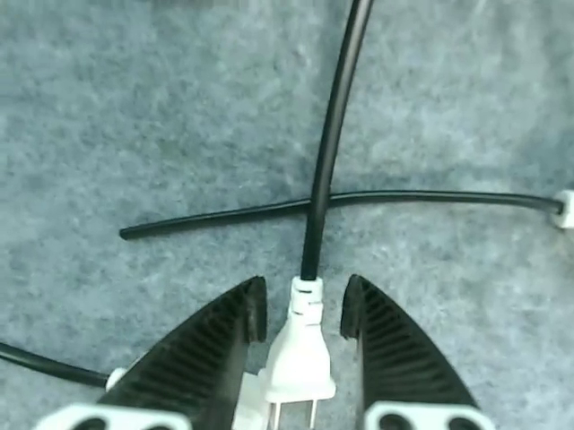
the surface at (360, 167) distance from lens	12.2 cm.
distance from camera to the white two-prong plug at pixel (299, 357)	11.5 cm.
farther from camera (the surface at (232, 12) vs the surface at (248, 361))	The surface at (248, 361).
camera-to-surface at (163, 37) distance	12.0 cm.
